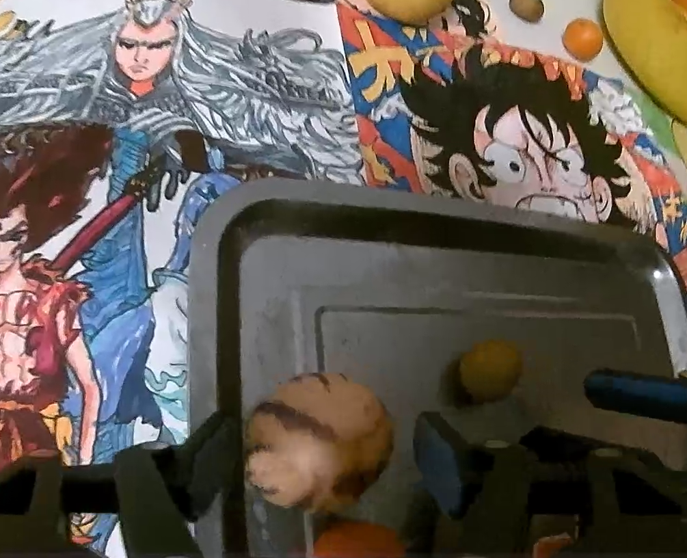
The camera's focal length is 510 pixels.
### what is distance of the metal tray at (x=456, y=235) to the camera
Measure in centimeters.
24.3cm.

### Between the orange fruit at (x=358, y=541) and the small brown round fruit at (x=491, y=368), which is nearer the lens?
The orange fruit.

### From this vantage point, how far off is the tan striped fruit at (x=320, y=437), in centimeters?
15.1cm.

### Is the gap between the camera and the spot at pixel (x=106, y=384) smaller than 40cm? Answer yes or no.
Yes.

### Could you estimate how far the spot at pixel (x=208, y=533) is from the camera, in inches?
6.1in.

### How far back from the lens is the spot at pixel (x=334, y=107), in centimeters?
25.0cm.

